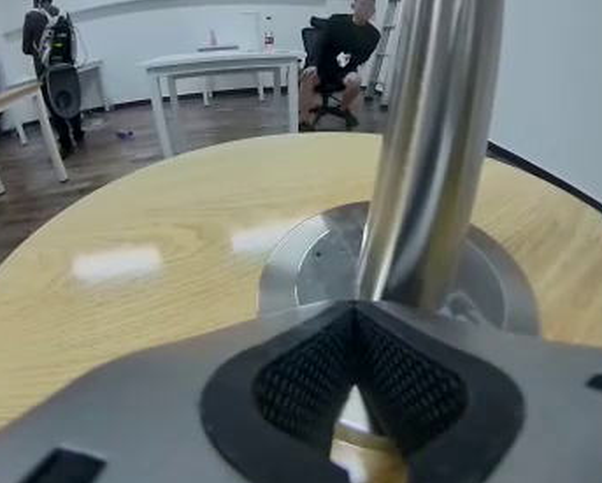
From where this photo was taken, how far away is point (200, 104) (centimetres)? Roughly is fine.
327 cm.

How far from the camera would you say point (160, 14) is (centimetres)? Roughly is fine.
267 cm.

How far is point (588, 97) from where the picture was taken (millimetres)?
982 mm.

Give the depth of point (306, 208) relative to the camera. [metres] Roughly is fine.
0.26 m.

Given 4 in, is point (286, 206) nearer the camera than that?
No.

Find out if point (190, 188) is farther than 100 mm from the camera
Yes.

